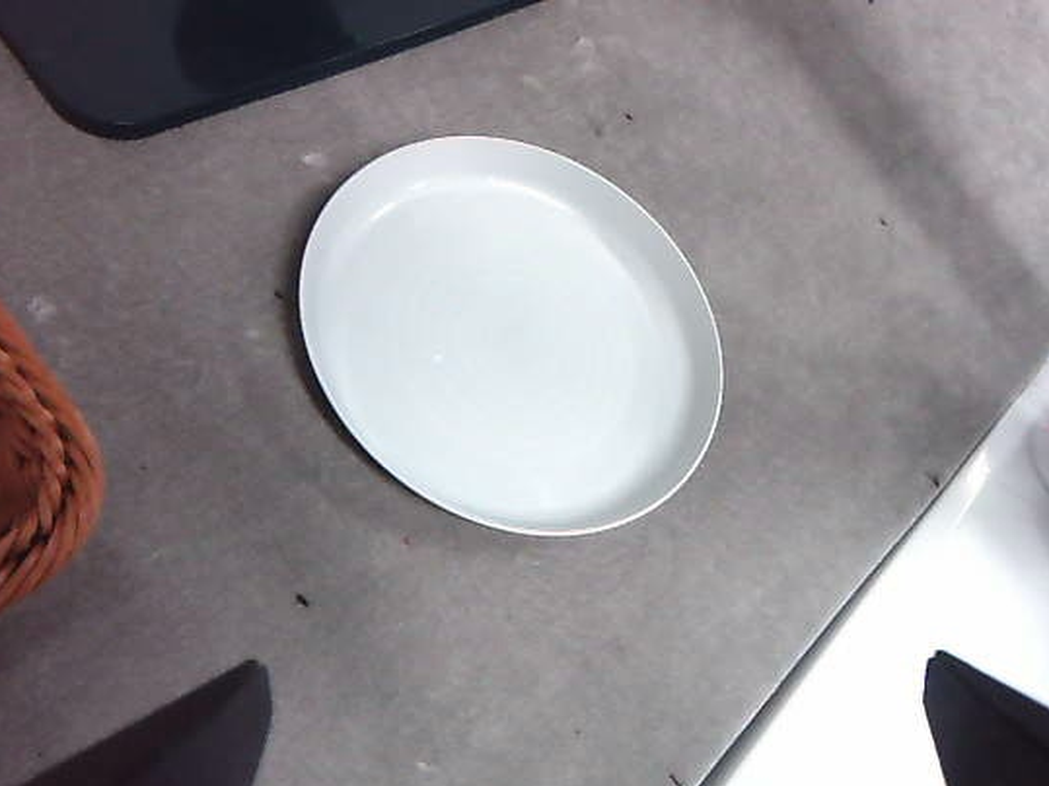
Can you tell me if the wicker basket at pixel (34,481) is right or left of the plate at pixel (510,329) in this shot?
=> Left
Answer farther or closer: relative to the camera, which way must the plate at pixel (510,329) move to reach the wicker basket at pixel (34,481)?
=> Closer
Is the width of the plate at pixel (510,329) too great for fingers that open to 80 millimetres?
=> Yes
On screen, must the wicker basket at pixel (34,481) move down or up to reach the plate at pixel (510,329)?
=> Up
